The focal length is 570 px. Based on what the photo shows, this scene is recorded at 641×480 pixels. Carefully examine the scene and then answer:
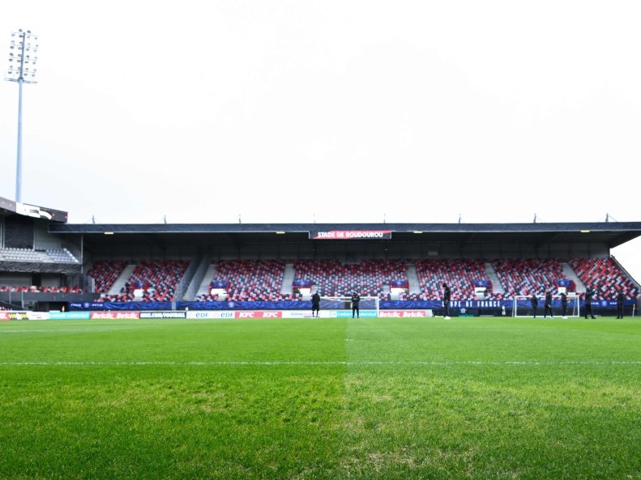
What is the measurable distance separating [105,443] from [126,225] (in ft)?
159

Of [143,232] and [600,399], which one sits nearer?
[600,399]

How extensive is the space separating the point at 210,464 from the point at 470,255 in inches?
2123

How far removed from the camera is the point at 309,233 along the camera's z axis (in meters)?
49.5

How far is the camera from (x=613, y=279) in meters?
49.0

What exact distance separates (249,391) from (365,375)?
1619mm

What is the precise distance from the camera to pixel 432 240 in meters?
54.1

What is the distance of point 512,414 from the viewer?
446cm

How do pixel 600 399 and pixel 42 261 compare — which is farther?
pixel 42 261

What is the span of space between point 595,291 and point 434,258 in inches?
572

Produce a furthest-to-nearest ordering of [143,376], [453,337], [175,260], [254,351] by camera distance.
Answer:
[175,260] → [453,337] → [254,351] → [143,376]

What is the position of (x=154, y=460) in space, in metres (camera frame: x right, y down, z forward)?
(-0.98, 1.31, 3.46)

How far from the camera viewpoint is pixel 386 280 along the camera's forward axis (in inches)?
2037

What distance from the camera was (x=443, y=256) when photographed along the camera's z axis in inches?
2163

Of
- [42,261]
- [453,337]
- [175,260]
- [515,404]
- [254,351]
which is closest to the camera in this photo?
[515,404]

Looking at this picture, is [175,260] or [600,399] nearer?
[600,399]

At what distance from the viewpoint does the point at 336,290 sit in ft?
165

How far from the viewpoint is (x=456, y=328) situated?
19.6 meters

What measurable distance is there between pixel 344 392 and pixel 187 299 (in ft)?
151

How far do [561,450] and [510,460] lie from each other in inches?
15.8

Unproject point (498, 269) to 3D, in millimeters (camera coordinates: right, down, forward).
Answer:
(16573, 2794, 52638)

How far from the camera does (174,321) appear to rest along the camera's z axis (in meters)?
31.5

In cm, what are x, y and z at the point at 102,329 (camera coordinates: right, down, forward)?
(-768, 318, 2071)
